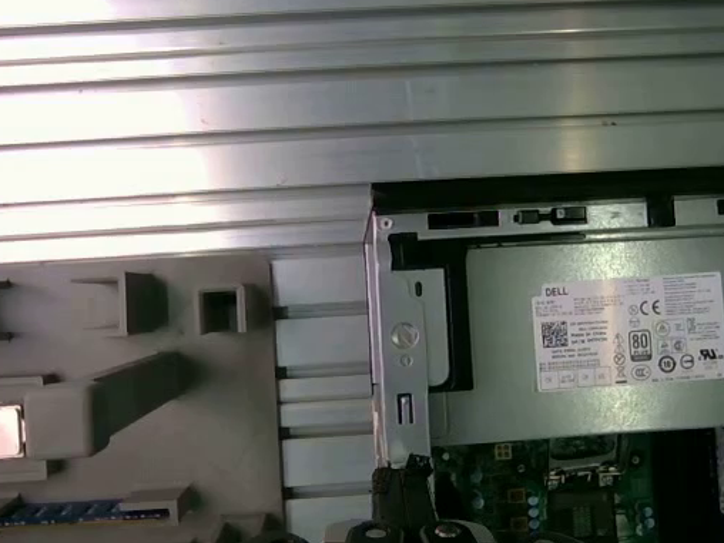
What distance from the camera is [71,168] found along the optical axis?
38.1cm

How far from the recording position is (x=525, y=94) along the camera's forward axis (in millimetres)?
386

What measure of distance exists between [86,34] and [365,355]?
29.0cm

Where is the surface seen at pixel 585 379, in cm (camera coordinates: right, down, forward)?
(8.8, 4.3, 22.1)

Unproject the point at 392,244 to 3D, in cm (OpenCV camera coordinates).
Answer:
(1.1, -1.0, 21.1)

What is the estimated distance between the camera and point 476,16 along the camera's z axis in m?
0.387

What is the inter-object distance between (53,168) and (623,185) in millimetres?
353

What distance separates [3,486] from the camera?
36.4cm

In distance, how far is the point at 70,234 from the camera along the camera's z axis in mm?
380

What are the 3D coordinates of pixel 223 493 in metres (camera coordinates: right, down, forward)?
(-0.091, 0.145, 0.368)

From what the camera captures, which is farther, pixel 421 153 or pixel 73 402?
pixel 421 153

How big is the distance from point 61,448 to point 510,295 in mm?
191

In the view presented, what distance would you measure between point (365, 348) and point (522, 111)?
7.62 inches

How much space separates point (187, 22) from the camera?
1.262 feet

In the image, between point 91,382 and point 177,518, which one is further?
point 177,518

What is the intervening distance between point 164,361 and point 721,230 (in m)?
0.304

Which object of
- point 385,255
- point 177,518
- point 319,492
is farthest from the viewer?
point 319,492

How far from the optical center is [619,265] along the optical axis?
8.72 inches

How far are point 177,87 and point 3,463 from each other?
0.269 metres

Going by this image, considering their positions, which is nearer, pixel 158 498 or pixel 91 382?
pixel 91 382

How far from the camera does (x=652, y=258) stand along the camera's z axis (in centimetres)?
22.2

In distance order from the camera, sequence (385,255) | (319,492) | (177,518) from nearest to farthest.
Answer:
(385,255) < (177,518) < (319,492)

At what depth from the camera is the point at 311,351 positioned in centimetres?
37.8
